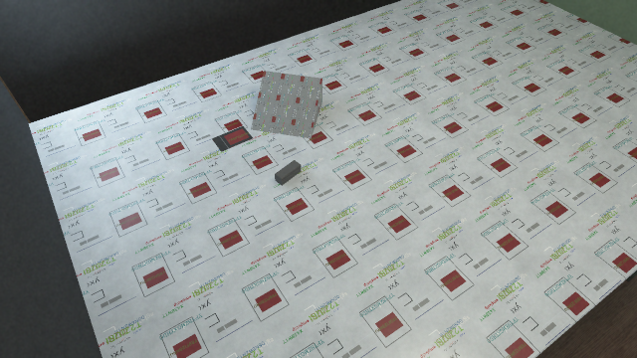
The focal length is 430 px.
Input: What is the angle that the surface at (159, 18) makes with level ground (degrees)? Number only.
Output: 90
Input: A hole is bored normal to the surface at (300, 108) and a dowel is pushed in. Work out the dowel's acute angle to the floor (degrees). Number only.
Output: 60
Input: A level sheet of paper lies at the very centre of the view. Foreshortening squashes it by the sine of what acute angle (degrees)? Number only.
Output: 49
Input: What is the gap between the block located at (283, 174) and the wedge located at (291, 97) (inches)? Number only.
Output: 4.0
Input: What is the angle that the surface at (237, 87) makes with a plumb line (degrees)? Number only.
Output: 90
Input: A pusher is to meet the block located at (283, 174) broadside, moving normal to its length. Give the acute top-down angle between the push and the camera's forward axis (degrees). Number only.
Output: 46
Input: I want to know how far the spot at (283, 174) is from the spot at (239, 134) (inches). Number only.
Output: 7.7
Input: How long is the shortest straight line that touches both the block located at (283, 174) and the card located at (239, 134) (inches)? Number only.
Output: 5.6
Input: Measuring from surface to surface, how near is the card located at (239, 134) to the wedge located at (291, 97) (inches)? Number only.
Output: 0.4
